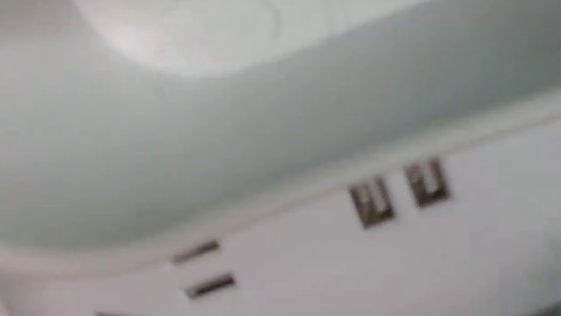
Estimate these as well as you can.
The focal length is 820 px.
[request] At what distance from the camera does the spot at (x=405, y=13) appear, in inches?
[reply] I'd say 4.6 in.
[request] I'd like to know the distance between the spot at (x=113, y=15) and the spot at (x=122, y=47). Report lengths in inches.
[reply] Somewhere around 0.2 in.
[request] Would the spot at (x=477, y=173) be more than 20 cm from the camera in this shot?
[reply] no
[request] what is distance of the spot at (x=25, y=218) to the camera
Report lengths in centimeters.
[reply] 7.2 cm from the camera.
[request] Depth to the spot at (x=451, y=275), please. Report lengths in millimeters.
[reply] Approximately 127 mm.
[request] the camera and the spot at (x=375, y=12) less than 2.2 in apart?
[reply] no
